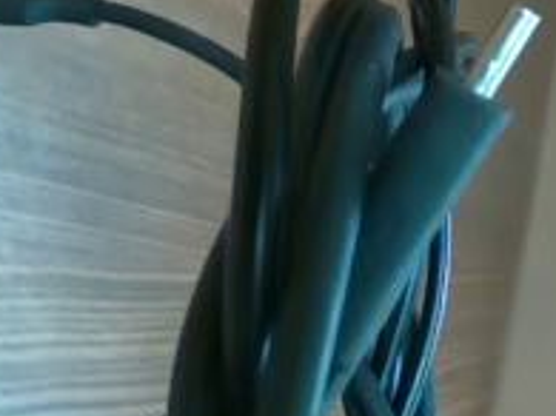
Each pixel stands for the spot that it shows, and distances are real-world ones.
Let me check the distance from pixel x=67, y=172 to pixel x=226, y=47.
about 10.6 cm
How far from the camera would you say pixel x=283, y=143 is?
about 8.2 cm
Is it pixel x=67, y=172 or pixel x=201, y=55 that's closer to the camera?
pixel x=67, y=172
